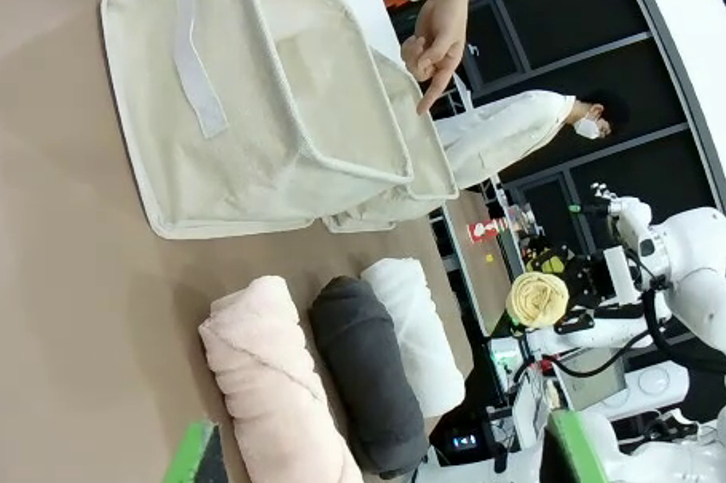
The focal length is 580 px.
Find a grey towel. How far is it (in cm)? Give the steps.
Location: (353, 325)
Opposite edges: (336, 280), (401, 473)
Size in pixels = sqrt((401 - 336)^2 + (473 - 280)^2) = 204 px
Physical size: about 20.5 cm
Depth = focal length * physical size / size in pixels = 580 * 20.5 / 204 = 58.3 cm
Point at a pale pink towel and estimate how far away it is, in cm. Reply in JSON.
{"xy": [303, 469], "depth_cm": 37.9}
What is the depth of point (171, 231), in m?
0.41
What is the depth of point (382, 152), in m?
0.62
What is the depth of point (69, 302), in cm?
30.4
